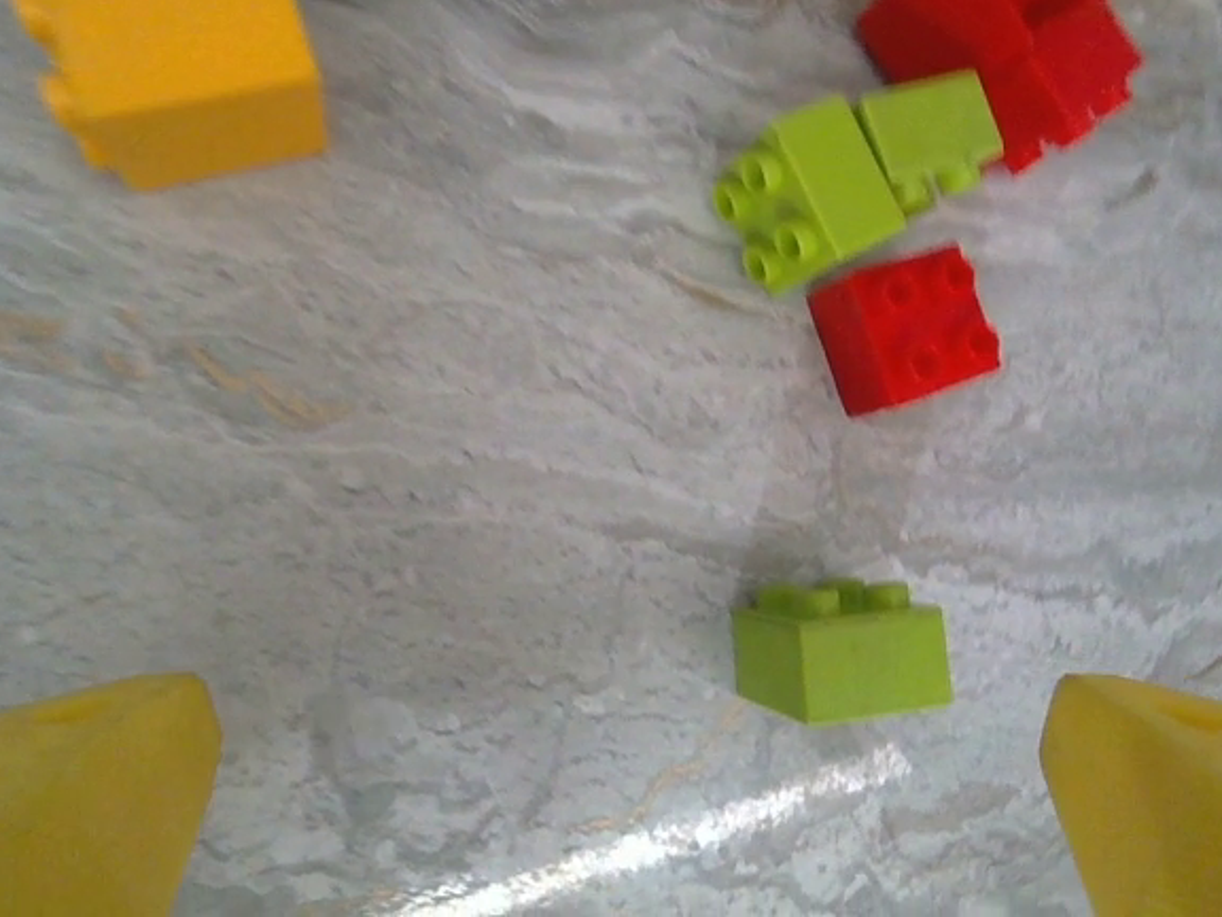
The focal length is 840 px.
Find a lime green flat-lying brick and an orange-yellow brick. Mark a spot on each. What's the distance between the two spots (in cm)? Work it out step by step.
Lime green flat-lying brick: at (834, 650), depth ≈ 15.6 cm
Orange-yellow brick: at (170, 30), depth ≈ 13.7 cm
Difference in the image plane ≈ 15.8 cm
Depth difference = 15.6 − 13.7 = 1.9 cm
Distance = √(difference in the image plane² + depth difference²) = √(15.8² + 1.9²) = 15.9 cm
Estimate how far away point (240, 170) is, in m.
0.17
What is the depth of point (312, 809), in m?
0.16
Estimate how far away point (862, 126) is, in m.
0.18
